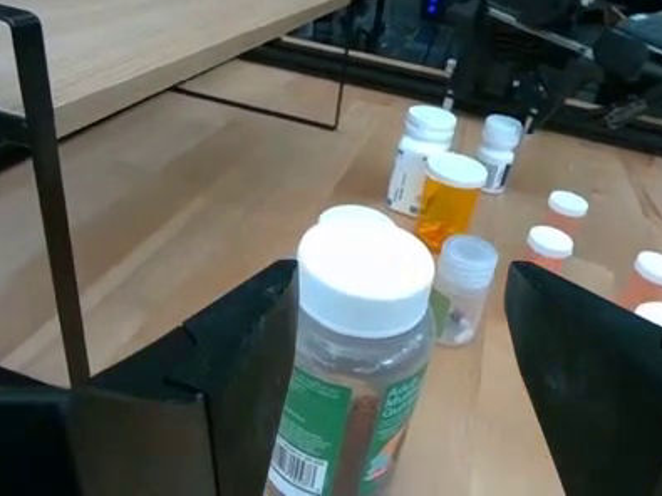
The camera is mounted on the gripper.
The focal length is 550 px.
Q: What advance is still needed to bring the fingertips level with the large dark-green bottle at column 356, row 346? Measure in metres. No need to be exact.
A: The large dark-green bottle at column 356, row 346 is 0.06 m ahead.
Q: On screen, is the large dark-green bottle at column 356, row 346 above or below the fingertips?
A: In the 2D image, the large dark-green bottle at column 356, row 346 is below the fingertips.
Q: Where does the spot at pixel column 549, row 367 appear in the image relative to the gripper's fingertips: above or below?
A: In the image, the spot at pixel column 549, row 367 is below the gripper's fingertips.
